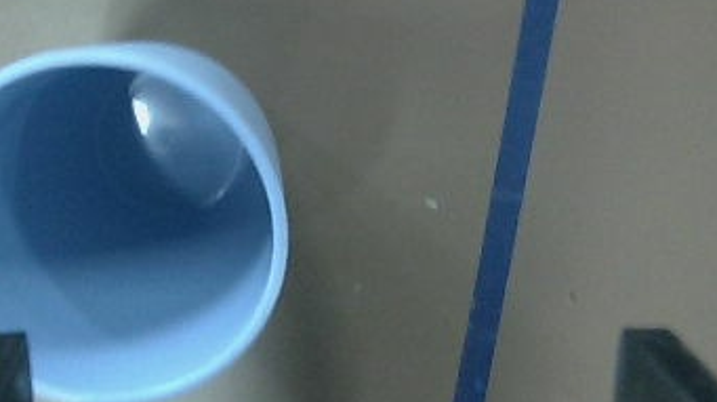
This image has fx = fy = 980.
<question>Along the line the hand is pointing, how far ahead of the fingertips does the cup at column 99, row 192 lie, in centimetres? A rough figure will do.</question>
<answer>14 centimetres</answer>
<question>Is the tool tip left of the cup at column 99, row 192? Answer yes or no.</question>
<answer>No</answer>
